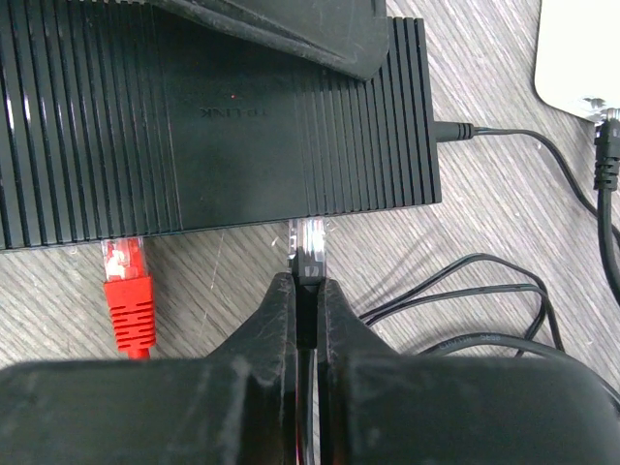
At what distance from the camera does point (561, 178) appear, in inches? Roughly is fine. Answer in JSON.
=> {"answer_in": 8}
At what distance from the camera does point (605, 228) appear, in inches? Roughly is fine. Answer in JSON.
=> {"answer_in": 7}
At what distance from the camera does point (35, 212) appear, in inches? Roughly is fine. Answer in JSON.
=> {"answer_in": 4}
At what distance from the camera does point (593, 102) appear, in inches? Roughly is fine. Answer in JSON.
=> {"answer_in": 7}
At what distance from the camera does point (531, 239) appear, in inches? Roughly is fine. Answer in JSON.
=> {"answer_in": 8}
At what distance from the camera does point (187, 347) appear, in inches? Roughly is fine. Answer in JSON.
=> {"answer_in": 6}
